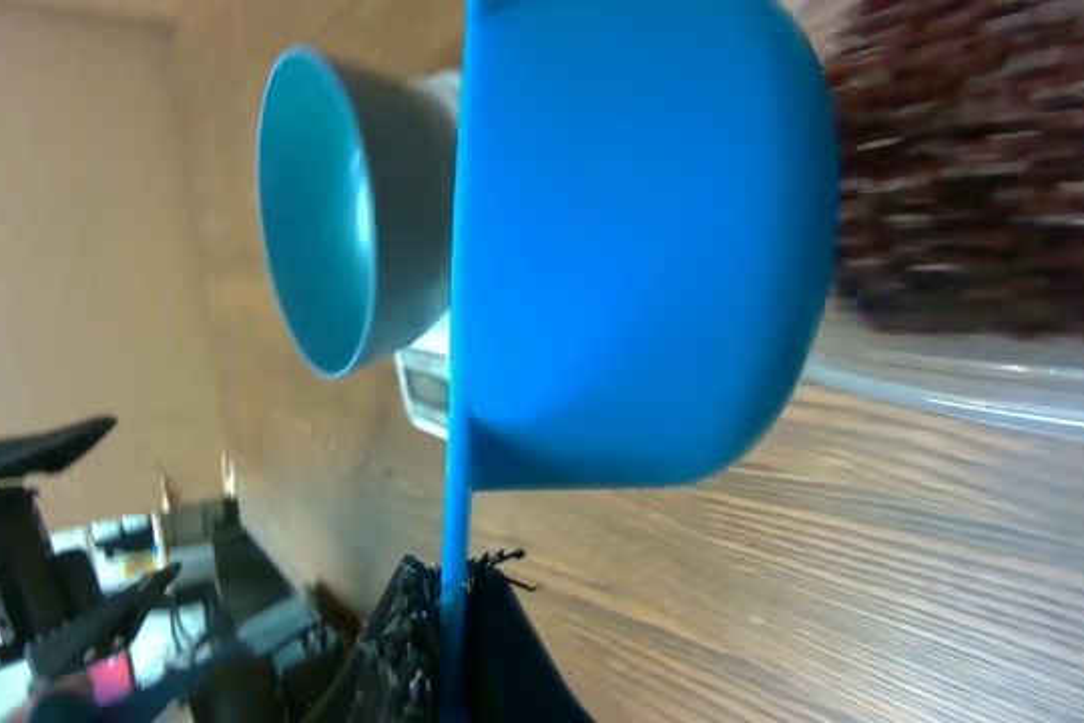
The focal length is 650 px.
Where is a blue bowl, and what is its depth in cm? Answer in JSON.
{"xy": [322, 227], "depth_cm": 42.1}
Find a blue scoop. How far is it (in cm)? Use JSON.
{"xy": [647, 183], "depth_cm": 8.4}
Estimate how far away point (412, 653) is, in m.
0.07
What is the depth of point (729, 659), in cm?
28.1
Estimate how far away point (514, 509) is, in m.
0.40
